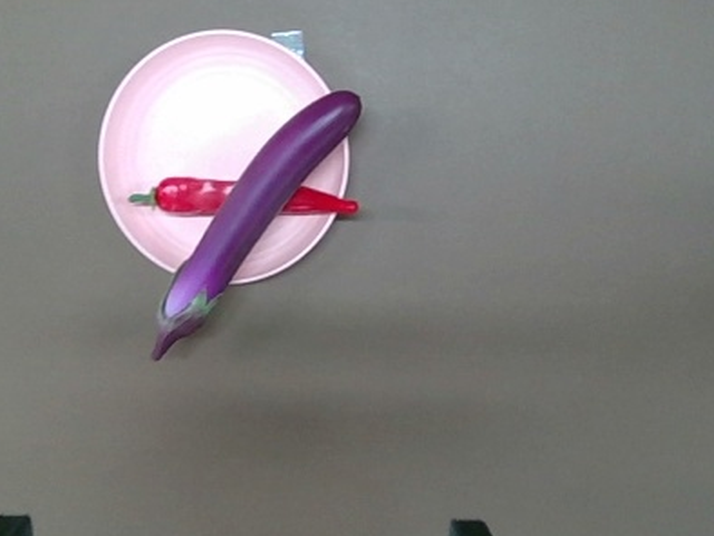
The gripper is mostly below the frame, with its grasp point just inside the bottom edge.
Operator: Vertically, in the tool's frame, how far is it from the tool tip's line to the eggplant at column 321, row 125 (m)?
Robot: 0.135 m up
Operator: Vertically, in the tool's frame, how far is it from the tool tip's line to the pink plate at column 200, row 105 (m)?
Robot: 0.157 m up
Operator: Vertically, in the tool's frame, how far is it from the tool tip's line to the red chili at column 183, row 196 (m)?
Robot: 0.084 m up
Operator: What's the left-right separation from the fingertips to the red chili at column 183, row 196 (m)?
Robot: 0.072 m to the left
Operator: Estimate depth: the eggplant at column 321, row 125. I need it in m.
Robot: 0.508 m
